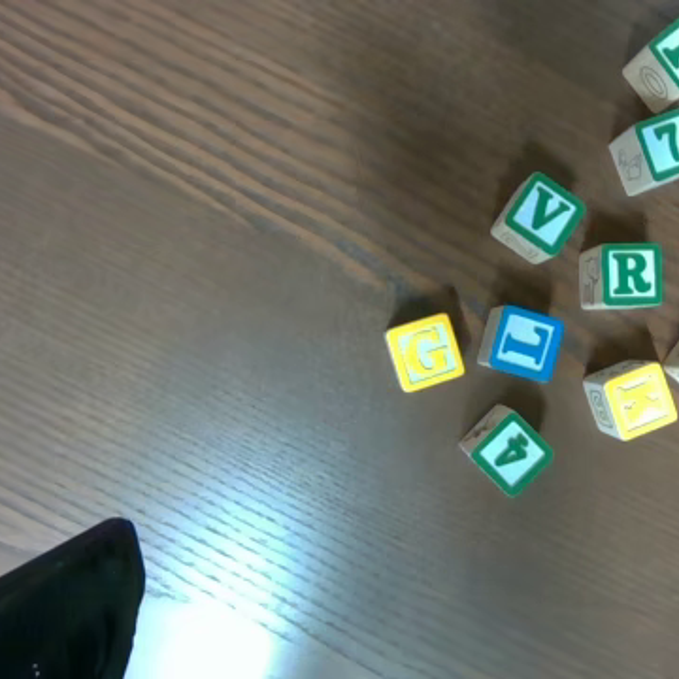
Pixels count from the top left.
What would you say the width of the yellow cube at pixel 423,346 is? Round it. about 0.03 metres
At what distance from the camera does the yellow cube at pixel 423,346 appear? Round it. about 0.28 metres
